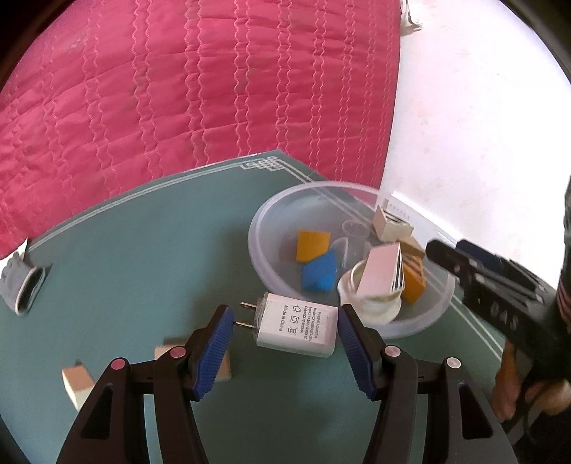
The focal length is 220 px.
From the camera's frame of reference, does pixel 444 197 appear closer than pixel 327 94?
No

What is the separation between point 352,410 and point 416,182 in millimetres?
824

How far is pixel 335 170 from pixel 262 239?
1.666 ft

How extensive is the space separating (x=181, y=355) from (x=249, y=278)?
14.4 cm

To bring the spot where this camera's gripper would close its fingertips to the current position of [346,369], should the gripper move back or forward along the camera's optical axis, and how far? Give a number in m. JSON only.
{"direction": "forward", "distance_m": 0.020}

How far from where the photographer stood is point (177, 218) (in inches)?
10.97

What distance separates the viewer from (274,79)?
37.3cm

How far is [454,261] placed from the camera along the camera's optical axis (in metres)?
0.126

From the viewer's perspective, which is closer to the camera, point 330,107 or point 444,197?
point 330,107

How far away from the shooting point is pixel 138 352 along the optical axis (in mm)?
144

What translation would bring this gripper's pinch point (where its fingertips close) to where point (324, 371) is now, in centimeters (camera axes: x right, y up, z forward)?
(2.9, -5.8, 1.9)

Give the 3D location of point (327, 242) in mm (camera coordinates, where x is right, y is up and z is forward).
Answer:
(38, 8, 206)

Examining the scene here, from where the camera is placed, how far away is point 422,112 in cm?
54.7

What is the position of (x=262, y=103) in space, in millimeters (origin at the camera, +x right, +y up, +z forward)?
(-54, 323, 401)

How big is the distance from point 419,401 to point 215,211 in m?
0.321

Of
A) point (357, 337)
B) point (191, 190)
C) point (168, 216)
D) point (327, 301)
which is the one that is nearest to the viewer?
point (357, 337)

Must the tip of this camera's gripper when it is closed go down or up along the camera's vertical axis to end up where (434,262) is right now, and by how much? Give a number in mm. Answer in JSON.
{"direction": "up", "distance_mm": 26}

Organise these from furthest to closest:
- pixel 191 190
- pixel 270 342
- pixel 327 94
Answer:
pixel 327 94 > pixel 191 190 > pixel 270 342

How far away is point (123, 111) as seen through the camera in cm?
25.5

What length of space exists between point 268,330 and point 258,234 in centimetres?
11.7

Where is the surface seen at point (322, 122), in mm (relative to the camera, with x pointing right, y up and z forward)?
(95, 341, 508)

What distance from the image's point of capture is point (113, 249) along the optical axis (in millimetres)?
229

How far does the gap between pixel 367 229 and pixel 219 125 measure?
0.356 meters

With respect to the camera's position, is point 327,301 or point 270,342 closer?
point 270,342

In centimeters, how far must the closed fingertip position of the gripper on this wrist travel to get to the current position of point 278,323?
1.8

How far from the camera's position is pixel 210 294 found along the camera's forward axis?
196 millimetres

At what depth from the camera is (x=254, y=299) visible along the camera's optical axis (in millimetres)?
196
